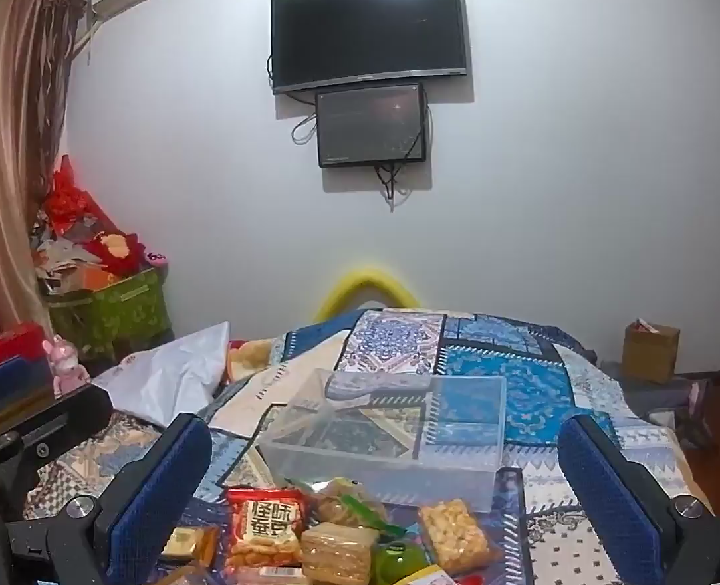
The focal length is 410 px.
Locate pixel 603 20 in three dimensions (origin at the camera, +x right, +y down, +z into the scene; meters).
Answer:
(0.908, -1.059, 1.114)

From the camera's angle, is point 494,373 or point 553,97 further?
point 553,97

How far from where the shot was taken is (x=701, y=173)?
3.836ft

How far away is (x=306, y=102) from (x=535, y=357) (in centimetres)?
128.4

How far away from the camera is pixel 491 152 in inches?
54.26

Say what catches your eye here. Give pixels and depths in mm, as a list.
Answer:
- red peanut bag (266, 527): 345 mm

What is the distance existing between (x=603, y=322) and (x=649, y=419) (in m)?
0.471

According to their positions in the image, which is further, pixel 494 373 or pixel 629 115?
pixel 629 115

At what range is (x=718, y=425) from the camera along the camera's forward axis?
1119 millimetres

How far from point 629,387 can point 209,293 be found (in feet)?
5.814

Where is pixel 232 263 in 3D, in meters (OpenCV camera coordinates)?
(-0.557, -0.128, 1.735)

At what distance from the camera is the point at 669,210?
1.252 metres

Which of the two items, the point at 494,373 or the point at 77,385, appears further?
the point at 77,385

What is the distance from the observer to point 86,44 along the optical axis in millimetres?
1607

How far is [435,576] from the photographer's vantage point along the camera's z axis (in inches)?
10.38

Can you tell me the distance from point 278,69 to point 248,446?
1.365m

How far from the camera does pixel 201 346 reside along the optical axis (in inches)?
42.80

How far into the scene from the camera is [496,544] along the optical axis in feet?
1.047
